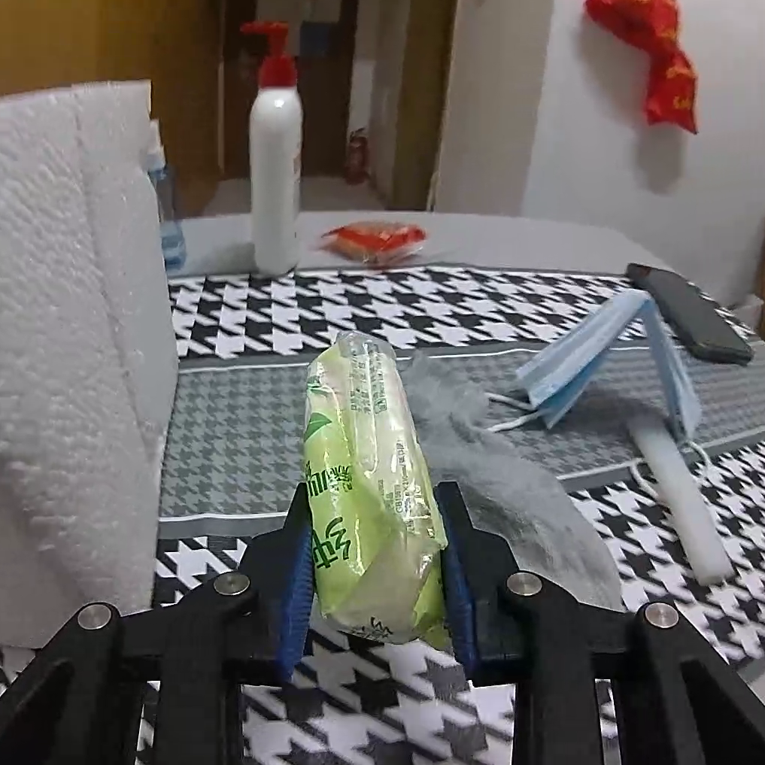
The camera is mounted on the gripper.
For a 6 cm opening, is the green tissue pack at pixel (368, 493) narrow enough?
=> Yes.
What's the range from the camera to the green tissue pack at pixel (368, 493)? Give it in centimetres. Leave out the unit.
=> 10
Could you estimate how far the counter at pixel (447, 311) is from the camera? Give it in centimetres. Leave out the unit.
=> 33
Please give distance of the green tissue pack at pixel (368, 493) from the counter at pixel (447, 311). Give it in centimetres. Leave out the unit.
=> 25
